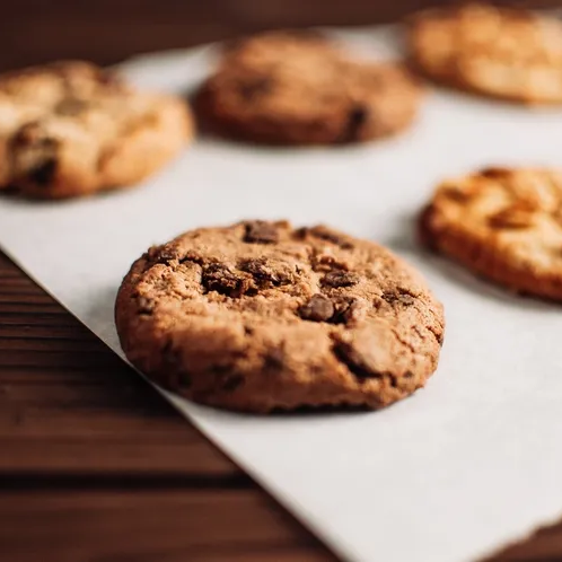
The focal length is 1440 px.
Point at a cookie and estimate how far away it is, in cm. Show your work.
Pixel: (278, 318)
Edge pixels: (117, 307), (442, 332)
Size in the image = sqrt((442 - 117)**2 + (332 - 307)**2) = 326 px
Real size ~ 6.9 cm
Depth = focal length * real size / size in the image = 1440 * 6.9 / 326 = 30.5 cm
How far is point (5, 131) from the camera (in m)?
0.38
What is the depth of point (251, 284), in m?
0.32
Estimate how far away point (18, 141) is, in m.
0.37
